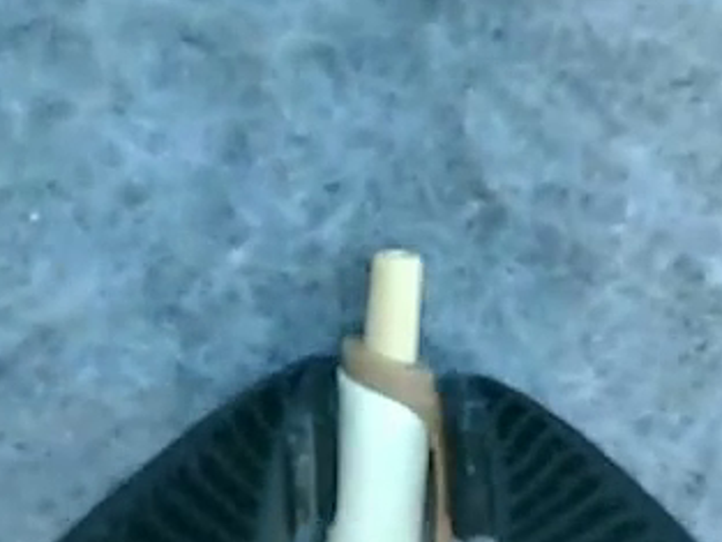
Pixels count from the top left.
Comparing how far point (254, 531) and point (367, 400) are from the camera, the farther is point (367, 400).
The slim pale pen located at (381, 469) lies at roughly 12.9 cm from the camera.
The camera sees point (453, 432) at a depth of 12.5 cm.
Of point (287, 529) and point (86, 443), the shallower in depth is point (287, 529).
